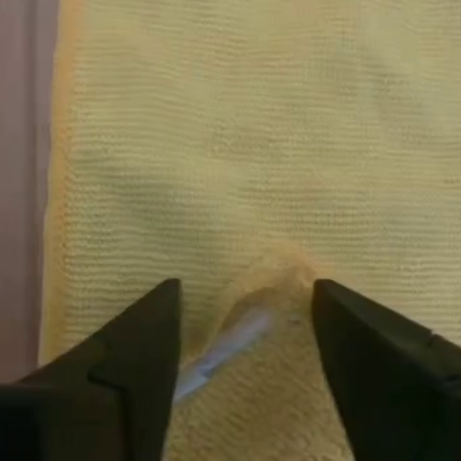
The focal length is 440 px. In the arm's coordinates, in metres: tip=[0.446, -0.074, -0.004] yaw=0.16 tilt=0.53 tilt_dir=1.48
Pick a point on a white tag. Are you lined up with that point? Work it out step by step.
White tag: pixel (225, 352)
Spot straight below the gripper: (245, 294)
Error right in the image ≈ -0.005 m
Error up in the image ≈ -0.013 m
Image right, in the arm's axes = (cos(yaw), sin(yaw)) = (cos(0.16), sin(0.16)) = (0.987, 0.159)
Image up, in the arm's axes = (-sin(yaw), cos(yaw)) = (-0.159, 0.987)
Move = error right * image right + error up * image up = -0.005 * (0.987, 0.159) + (-0.013) * (-0.159, 0.987) = (-0.003, -0.014) m
Goal = tip + move = (0.446, -0.074) + (-0.003, -0.014) = (0.443, -0.088) m
Distance to move = sqrt((-0.003)^2 + (-0.014)^2) = 0.014 m
Lined up (within 0.02 m)? 0.014 < 0.02, so yes
